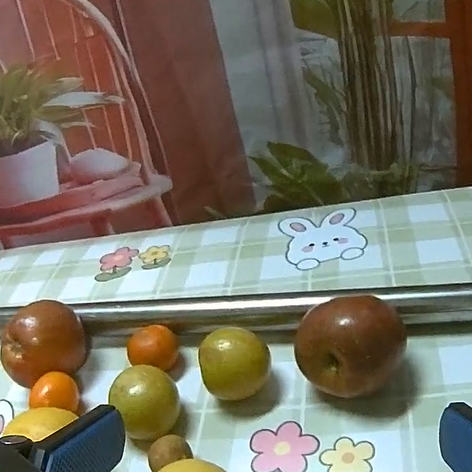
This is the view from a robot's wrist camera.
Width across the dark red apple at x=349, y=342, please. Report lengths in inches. 2.6 inches
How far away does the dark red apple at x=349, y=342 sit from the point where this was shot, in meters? 0.287 meters
